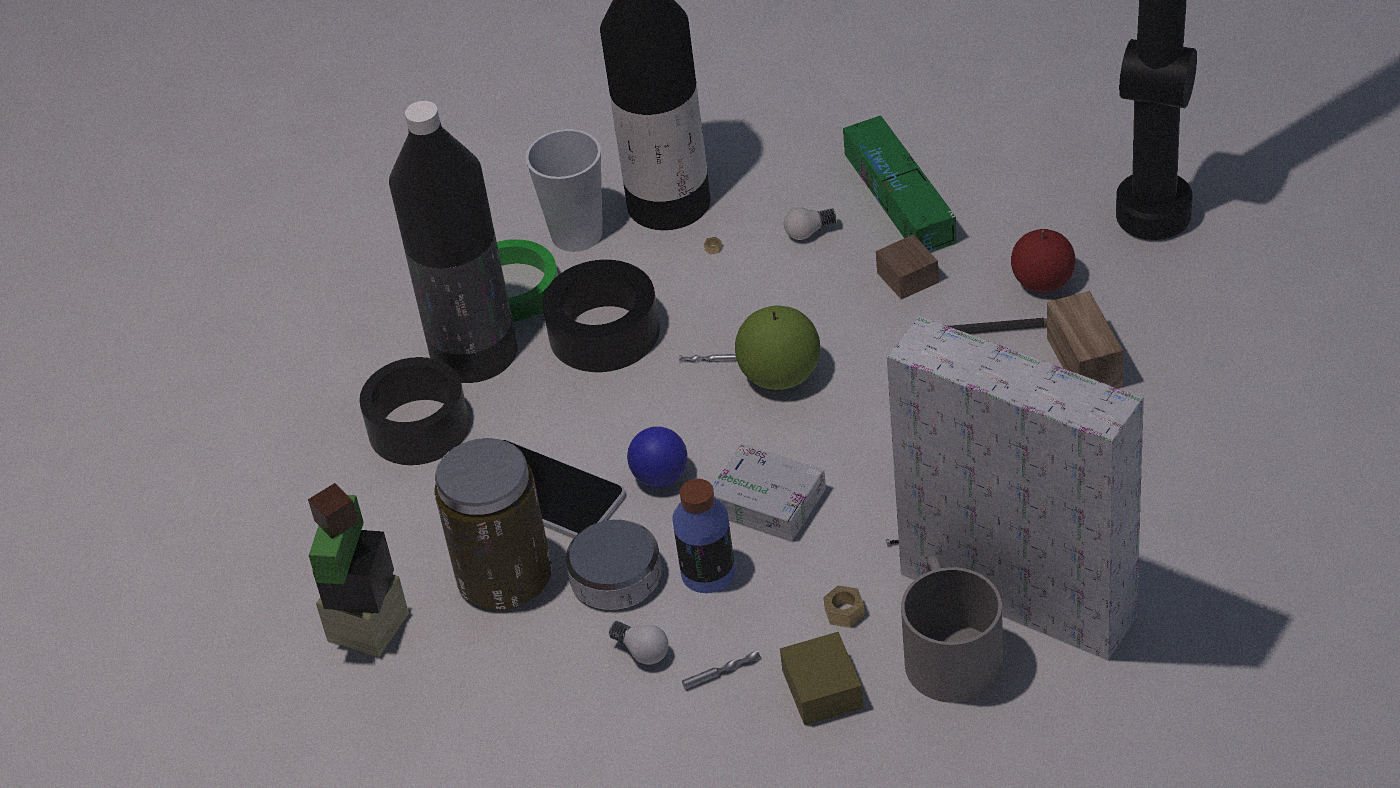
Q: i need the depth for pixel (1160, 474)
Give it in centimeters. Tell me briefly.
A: Around 249cm.
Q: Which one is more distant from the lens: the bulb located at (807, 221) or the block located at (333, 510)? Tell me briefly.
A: That's the bulb.
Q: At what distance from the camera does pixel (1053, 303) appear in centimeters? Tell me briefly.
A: I'd estimate 259cm.
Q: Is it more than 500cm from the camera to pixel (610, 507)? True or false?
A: False.
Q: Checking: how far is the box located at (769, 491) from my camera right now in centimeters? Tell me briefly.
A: Around 248cm.
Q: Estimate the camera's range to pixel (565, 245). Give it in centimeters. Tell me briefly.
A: 277cm.
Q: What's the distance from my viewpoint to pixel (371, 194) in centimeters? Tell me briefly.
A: Around 287cm.
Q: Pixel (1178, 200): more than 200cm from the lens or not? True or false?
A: True.
